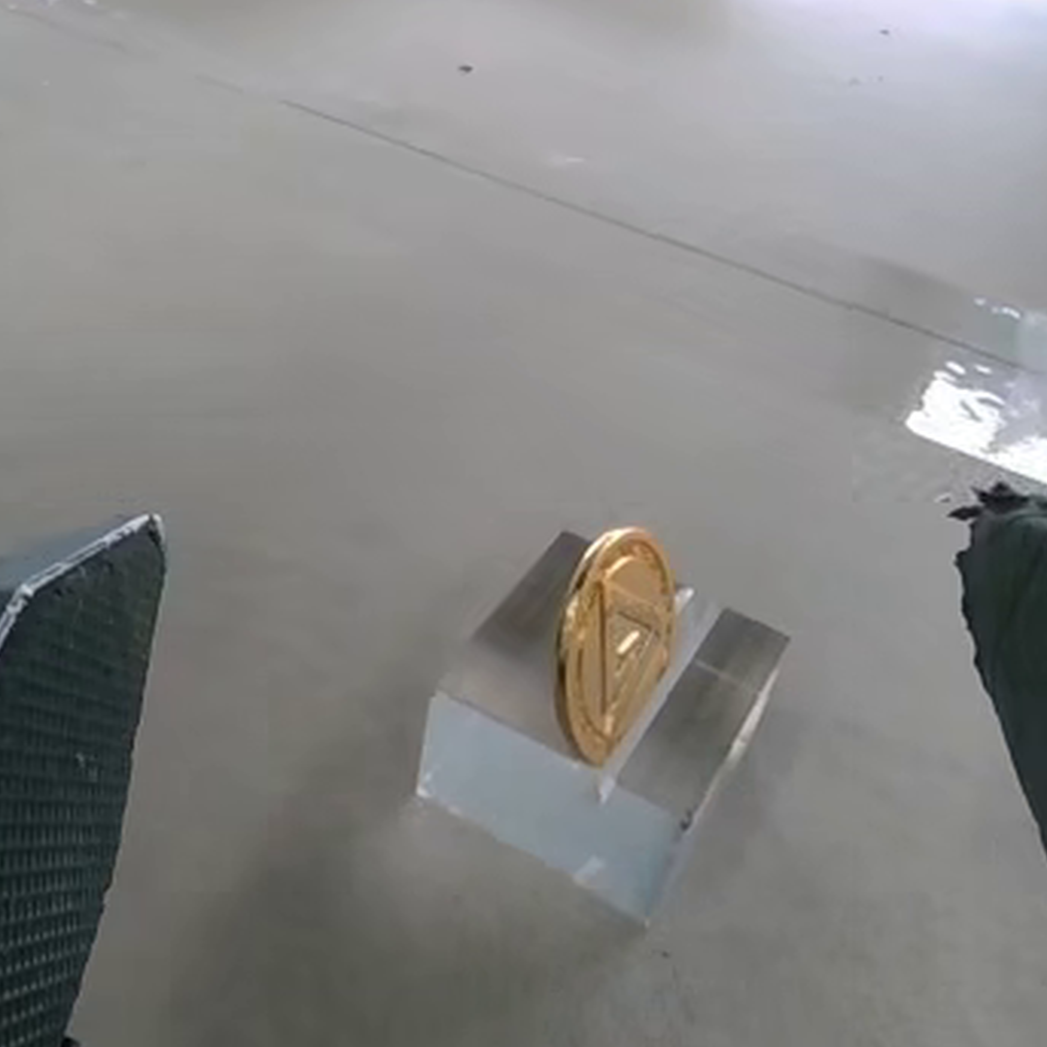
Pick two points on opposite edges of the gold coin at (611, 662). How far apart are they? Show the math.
Real size ≈ 2.6 cm
Endpoints: (584, 759), (649, 534)
Size in the image = √((649 − 584)² + (759 − 534)²) = 234 px
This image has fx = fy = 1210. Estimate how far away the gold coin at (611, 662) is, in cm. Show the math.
Distance from the camera = focal length × real size / size in the image = 1210 × 2.6 / 234 = 13.4 cm
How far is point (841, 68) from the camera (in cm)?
38.5
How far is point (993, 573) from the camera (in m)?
0.096
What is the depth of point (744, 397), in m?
0.227
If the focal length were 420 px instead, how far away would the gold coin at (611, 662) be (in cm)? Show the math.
Distance from the camera = focal length × real size / size in the image = 420 × 2.6 / 234 = 4.7 cm
